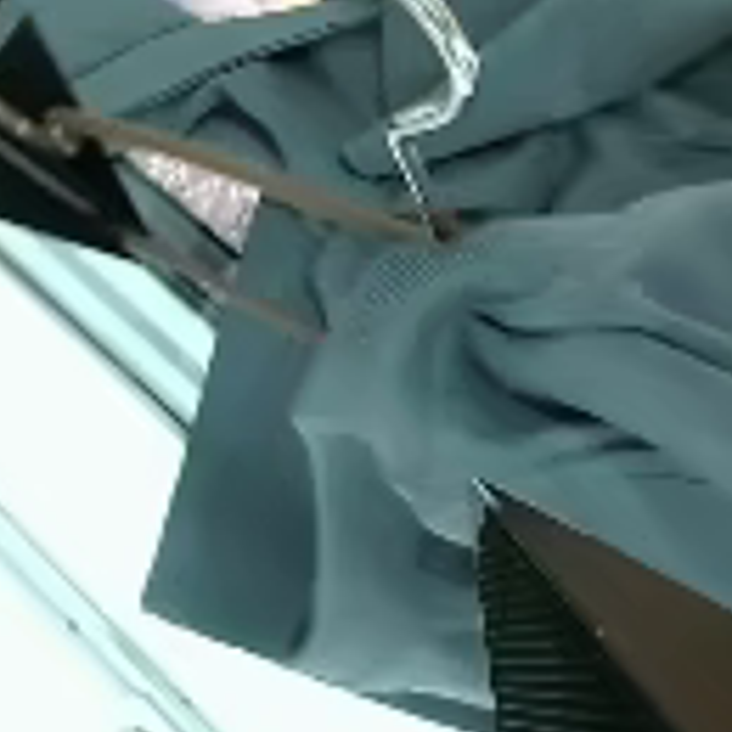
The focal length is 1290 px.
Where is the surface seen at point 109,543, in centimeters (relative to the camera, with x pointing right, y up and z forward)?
(-10.7, -7.5, 53.5)

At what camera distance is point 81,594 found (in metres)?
0.537

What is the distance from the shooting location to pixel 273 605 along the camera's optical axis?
51.7cm

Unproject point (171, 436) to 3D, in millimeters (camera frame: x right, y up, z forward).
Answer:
(-80, -29, 528)

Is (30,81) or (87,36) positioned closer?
(30,81)

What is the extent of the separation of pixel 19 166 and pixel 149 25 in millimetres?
231

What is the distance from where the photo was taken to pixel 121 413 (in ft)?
1.754

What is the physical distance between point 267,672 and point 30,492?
0.129 meters

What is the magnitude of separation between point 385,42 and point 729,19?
11.9cm

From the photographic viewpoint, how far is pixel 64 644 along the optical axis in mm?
535

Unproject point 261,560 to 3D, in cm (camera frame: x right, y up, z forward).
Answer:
(-4.2, -7.8, 51.9)

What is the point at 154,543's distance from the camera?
53.0 centimetres

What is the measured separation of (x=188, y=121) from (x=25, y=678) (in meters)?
0.246

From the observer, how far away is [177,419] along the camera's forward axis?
52.9 cm

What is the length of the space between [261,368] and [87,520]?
102 mm

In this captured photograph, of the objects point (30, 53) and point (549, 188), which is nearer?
point (30, 53)

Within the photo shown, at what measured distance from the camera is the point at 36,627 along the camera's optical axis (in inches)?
21.23

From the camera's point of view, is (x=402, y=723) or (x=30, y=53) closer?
(x=30, y=53)

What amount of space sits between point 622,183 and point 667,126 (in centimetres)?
2.4

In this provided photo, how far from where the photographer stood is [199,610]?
525 mm

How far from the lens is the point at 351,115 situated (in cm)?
50.0
